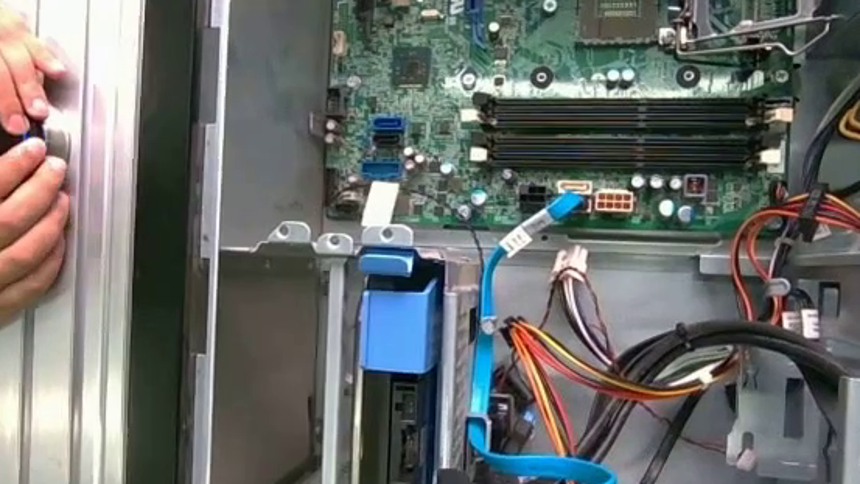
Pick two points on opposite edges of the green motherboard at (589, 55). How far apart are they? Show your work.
True span ~ 24.3 cm
Edge pixels: (331, 47), (792, 62)
Apparent span = sqrt((792 - 331)**2 + (62 - 47)**2) = 461 px
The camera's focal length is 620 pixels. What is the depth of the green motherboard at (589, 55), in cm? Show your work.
Depth = focal length * true span / apparent span = 620 * 24.3 / 461 = 32.7 cm
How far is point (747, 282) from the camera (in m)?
0.308
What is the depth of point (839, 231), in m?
0.271
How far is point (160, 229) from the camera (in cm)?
20.0
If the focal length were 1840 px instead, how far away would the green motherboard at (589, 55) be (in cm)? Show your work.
Depth = focal length * true span / apparent span = 1840 * 24.3 / 461 = 97.0 cm
